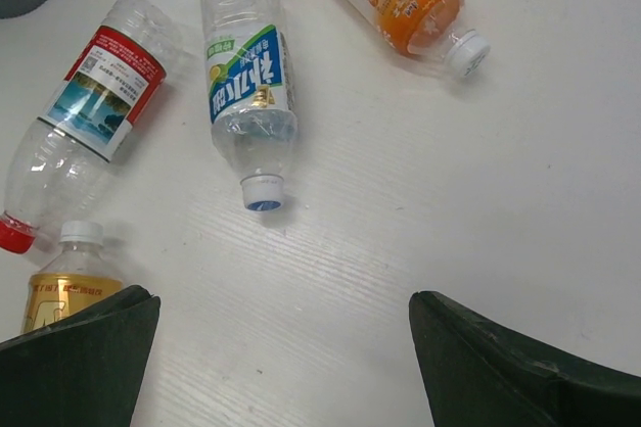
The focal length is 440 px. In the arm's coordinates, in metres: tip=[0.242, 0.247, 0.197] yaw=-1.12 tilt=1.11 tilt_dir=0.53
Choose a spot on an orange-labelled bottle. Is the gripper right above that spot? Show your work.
Orange-labelled bottle: at (420, 26)
Going straight down, the gripper lands at: (323, 324)
Gap right in the image ≈ 0.078 m
Gap up in the image ≈ 0.213 m
Image right, in the arm's axes = (cos(yaw), sin(yaw)) = (cos(-1.12), sin(-1.12)) = (0.436, -0.900)
Image up, in the arm's axes = (-sin(yaw), cos(yaw)) = (0.900, 0.436)
Move = gap right × image right + gap up × image up = 0.078 × (0.436, -0.900) + 0.213 × (0.900, 0.436) = (0.226, 0.023) m
Goal = tip + move = (0.242, 0.247) + (0.226, 0.023) = (0.468, 0.270) m
Distance to move = √(0.226² + 0.023²) = 0.227 m
Lined up (within 0.02 m)? 0.227 ≥ 0.02, so no
